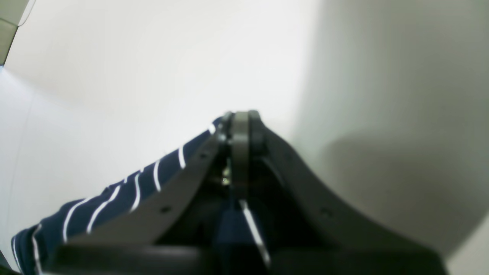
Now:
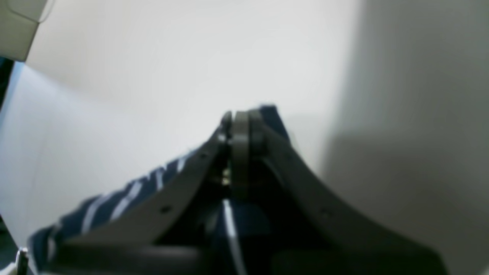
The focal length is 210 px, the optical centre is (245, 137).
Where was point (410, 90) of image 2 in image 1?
[365, 99]
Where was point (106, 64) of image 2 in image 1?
[88, 69]
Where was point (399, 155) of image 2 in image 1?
[355, 157]
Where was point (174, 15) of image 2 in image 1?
[157, 24]
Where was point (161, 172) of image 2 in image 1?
[143, 176]
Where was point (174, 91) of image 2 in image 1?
[156, 97]
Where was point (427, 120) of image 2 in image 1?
[378, 125]
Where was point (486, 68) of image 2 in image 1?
[425, 81]
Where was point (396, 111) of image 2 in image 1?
[354, 118]
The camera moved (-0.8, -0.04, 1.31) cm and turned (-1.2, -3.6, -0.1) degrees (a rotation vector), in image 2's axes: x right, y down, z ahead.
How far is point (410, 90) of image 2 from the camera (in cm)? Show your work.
Match in image 1: (365, 99)
Lens distortion: small
Without the rotation = (365, 99) rotated by (1.2, 3.6, 0.1) degrees = (384, 93)
Shift in x = 384 − 410 = -26 px
Pixels from centre = 384 − 245 = 139 px
Depth = (focal length × move right − pixels from centre × move ahead) / shift = (210 × (-0.8) − 139 × 1.31) / (-26) = (-168 − 182.09) / (-26) = -350.09 / (-26) = 13.5 cm
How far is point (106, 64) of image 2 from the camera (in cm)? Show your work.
Match in image 1: (88, 69)
Lens distortion: small
Without the rotation = (88, 69) rotated by (1.2, 3.6, 0.1) degrees = (107, 67)
Shift in y = 67 − 64 = 3 px, too small to triangulate
Estimated depth ≈ 29.3 cm
